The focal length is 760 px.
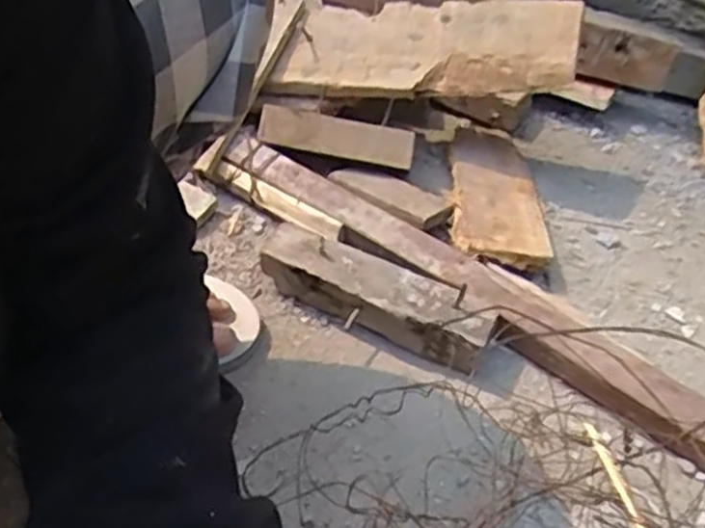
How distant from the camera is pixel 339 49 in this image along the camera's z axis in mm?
796

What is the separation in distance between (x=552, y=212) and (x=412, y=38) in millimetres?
228

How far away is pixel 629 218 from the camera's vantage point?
76.6 cm

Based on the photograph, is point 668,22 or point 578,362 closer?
point 578,362

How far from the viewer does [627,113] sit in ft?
3.036

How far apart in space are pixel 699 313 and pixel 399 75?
14.03 inches

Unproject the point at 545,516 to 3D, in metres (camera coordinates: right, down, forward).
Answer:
(0.131, 0.172, 0.523)

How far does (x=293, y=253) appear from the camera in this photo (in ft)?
2.050

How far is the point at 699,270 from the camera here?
0.714 meters

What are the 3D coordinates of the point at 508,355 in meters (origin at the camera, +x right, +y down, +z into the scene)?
(0.128, 0.075, 0.632)

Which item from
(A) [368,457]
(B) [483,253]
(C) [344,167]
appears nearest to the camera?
(A) [368,457]

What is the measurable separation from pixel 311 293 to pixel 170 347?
13.78 inches

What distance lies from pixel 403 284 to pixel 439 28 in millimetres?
316

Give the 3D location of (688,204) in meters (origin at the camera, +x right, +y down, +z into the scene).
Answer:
(0.340, -0.060, 0.789)

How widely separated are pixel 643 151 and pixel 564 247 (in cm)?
21.4

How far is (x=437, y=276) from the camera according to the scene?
0.635 m

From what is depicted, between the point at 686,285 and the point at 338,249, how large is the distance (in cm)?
31.9

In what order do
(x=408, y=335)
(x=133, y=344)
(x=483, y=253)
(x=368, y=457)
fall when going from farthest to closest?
(x=483, y=253), (x=408, y=335), (x=368, y=457), (x=133, y=344)

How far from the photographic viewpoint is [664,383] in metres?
0.568

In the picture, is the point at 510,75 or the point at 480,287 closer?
the point at 480,287

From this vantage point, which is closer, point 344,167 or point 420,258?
point 420,258

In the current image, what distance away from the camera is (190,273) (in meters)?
0.334

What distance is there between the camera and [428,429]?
57.5 cm
